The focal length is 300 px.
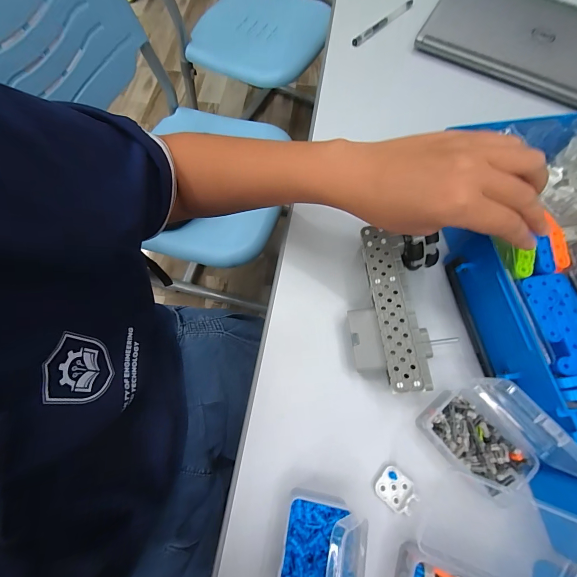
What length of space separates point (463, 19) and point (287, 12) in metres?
0.645

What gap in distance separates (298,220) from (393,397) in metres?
0.204

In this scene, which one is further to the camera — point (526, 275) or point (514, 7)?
point (514, 7)

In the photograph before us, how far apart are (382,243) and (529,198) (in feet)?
0.362

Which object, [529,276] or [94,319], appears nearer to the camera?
[94,319]

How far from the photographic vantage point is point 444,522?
9.21 inches

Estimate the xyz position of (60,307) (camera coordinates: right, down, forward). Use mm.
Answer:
(-147, 12, 187)

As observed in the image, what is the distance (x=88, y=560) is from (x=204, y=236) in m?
0.495

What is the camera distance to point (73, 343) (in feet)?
0.662

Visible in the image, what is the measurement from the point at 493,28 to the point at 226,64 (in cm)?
67.5

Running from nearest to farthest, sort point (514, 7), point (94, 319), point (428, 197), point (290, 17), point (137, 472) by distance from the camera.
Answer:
point (428, 197)
point (94, 319)
point (137, 472)
point (514, 7)
point (290, 17)

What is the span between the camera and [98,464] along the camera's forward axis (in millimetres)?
214

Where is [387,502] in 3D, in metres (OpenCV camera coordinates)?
(0.079, 0.171, 0.242)

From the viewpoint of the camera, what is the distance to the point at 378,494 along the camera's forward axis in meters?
0.245

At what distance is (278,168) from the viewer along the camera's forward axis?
249mm

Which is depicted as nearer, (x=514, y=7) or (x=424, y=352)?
(x=424, y=352)

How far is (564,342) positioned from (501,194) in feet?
0.412

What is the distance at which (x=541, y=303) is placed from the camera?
0.234 m

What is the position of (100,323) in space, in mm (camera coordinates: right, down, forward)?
(-143, 27, 221)

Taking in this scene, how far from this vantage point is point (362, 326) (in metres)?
0.266

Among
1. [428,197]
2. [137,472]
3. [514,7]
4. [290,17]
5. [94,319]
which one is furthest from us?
[290,17]

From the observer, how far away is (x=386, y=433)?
0.263m

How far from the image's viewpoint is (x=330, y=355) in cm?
28.4
